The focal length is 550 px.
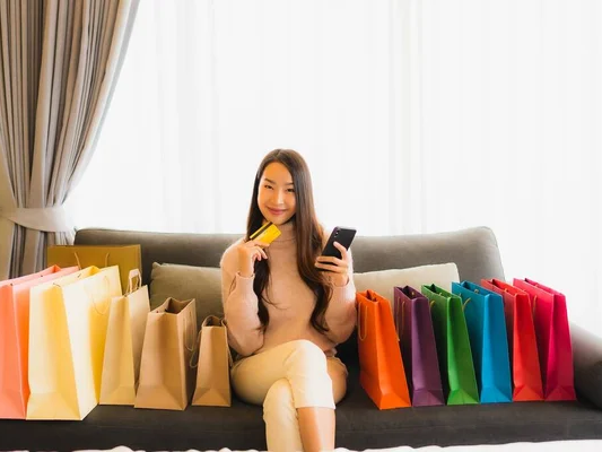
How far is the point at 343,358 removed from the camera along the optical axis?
81.9 inches

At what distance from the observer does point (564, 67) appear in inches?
103

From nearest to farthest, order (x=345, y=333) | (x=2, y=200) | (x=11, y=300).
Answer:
(x=11, y=300) → (x=345, y=333) → (x=2, y=200)

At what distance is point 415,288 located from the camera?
188cm

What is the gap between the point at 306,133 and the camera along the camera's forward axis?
2580 mm

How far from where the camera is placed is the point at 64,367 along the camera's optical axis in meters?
1.57

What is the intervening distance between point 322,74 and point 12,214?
1.51m

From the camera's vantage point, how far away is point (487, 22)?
259 centimetres

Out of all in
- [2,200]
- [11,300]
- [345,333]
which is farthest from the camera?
[2,200]

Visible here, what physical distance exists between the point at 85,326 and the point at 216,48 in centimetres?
145

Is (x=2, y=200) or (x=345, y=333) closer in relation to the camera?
(x=345, y=333)

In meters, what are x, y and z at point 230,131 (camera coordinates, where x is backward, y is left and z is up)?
(-2.55, 0.33, 0.44)

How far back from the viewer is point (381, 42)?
2599mm

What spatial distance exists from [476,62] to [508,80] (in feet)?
0.58

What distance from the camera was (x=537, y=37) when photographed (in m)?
2.60

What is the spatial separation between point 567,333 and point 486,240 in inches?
27.1

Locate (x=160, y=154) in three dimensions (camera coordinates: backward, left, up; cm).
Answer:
(-255, 66, 34)

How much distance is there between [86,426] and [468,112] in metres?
2.09

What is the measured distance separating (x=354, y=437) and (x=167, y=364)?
59 cm

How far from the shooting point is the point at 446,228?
2677 mm

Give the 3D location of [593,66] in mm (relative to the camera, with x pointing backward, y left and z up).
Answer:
(-2609, -1371, 750)

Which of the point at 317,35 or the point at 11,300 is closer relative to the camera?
the point at 11,300
